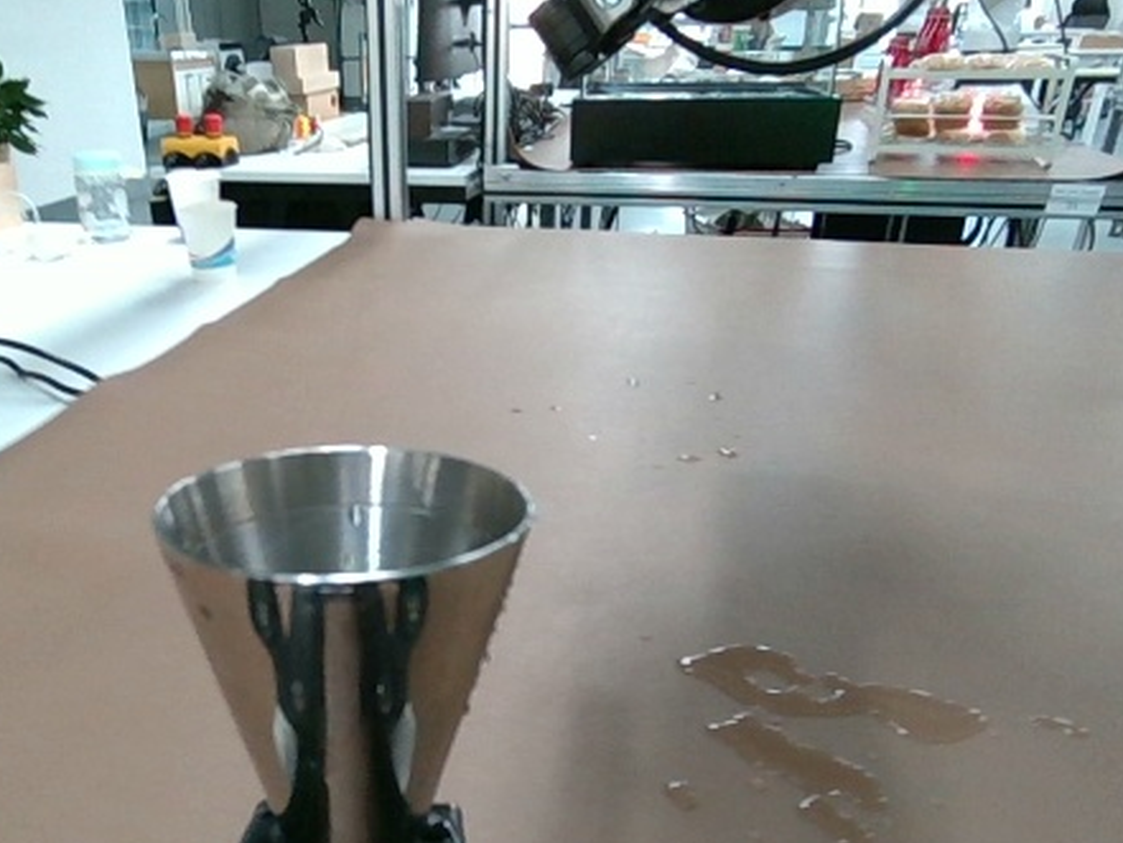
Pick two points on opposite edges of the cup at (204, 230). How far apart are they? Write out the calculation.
True size ≈ 8.7 cm
Edges: (204, 199), (204, 273)
Size in pixels = 273 - 199 = 74 px
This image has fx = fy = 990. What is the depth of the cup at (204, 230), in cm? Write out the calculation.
Depth = focal length · true size / size in pixels = 990 · 8.7 / 74 = 116.4 cm
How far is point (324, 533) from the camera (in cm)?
14.2
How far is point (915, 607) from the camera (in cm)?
48.7
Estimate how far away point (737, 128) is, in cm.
177.9
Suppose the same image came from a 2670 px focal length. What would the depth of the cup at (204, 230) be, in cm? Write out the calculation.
Depth = focal length · true size / size in pixels = 2670 · 8.7 / 74 = 313.9 cm
